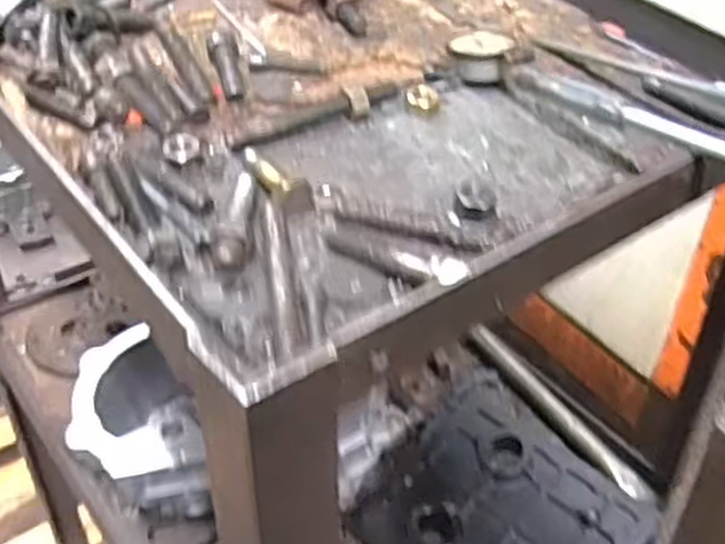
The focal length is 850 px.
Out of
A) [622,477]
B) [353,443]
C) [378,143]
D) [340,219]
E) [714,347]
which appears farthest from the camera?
[622,477]

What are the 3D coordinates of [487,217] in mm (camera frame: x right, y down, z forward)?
(77, -34, 518)

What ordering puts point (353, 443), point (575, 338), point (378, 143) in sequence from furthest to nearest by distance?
point (575, 338)
point (353, 443)
point (378, 143)

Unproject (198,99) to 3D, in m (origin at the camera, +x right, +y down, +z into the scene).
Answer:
(-0.114, -0.122, 0.604)

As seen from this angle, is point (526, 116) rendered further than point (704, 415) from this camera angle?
No

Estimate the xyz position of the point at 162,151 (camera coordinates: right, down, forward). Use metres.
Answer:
(-0.127, -0.078, 0.555)

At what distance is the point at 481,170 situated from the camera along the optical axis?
571mm

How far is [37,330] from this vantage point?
1.057m

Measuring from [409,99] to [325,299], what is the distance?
205 mm

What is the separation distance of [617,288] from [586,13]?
39.4 cm

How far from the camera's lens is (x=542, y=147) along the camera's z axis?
0.592 m

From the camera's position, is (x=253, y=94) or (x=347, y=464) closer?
(x=253, y=94)

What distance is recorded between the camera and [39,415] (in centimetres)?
106.1

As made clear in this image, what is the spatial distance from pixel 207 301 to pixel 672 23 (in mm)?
464

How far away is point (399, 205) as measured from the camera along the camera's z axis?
21.17 inches

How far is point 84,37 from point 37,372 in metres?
0.530

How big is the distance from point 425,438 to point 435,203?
47.3cm

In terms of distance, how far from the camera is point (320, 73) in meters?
0.646

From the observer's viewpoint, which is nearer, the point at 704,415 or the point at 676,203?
the point at 676,203

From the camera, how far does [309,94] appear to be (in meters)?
0.626

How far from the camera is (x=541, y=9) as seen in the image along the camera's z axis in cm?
74.5

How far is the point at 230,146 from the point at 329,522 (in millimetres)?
255

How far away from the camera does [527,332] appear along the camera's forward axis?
46.06 inches
